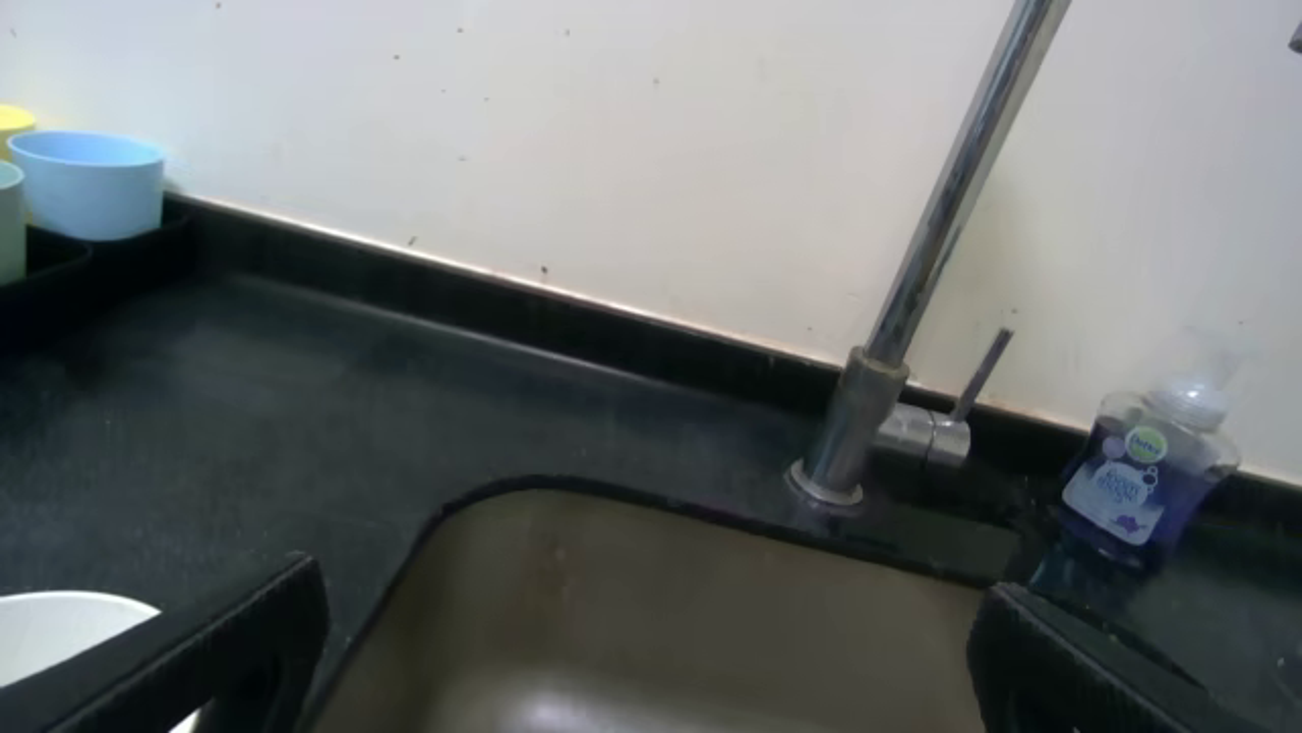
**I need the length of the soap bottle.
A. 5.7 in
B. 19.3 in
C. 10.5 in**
A.

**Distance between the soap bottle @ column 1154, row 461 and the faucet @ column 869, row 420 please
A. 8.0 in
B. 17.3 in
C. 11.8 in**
A.

